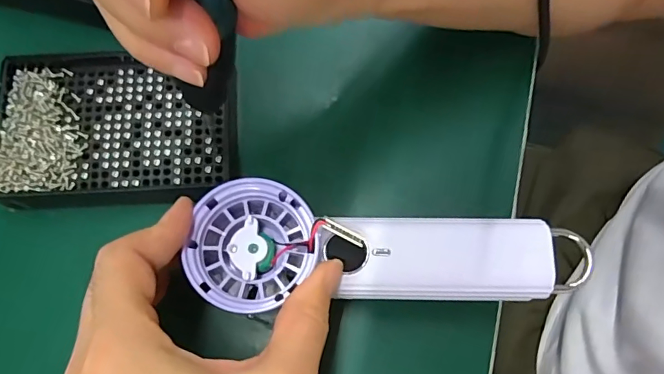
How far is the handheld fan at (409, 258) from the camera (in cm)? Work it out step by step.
Opposite edges: (182, 248), (590, 245)
True size ≈ 19.3 cm
Size in pixels = √((590 − 182)² + (248 − 245)²) = 408 px
Focal length ≈ 460 px
Depth = focal length × true size ÷ size in pixels = 460 × 19.3 ÷ 408 = 21.8 cm
